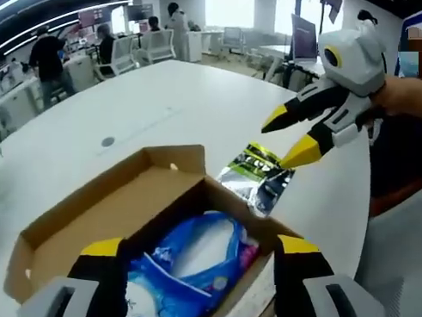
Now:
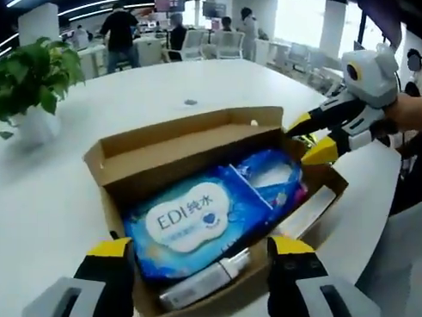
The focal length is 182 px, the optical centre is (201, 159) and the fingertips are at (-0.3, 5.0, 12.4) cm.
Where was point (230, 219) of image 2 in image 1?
[163, 316]
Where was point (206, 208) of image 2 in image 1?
[132, 312]
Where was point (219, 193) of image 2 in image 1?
[141, 293]
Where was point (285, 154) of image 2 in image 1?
[219, 211]
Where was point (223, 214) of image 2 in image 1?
[152, 316]
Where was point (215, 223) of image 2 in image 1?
out of view
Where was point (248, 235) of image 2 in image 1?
out of view
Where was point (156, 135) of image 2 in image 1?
[76, 207]
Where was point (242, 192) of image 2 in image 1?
[168, 286]
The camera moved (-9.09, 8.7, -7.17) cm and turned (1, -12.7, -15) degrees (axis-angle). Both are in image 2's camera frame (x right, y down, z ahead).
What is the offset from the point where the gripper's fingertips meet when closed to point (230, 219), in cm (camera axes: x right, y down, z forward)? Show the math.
Match in image 1: (163, 316)
Lens distortion: too large to triangulate
Estimated depth ≈ 21.5 cm
Right of the camera ≈ 3.7 cm
Down from the camera ≈ 7.4 cm
From the fingertips = (right, down, depth) - fingertips = (3.7, 7.4, 21.5) - (-0.3, 5.0, 12.4) = (4.0, 2.4, 9.1) cm
Would closing now pinch that exact spot? no
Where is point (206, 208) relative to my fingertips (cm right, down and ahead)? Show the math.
Match in image 1: (132, 312)
Lens distortion: too large to triangulate
Estimated depth ≈ 22.1 cm
Right of the camera = (x - centre x) × depth / focal length = (206 - 201) × 22.1 / 182 = 0.6 cm
Down from the camera = (y - centre y) × depth / focal length = (208 - 159) × 22.1 / 182 = 6.0 cm
From the fingertips = (right, down, depth) - fingertips = (0.6, 6.0, 22.1) - (-0.3, 5.0, 12.4) = (0.9, 1.0, 9.7) cm
Would closing now pinch that exact spot? no
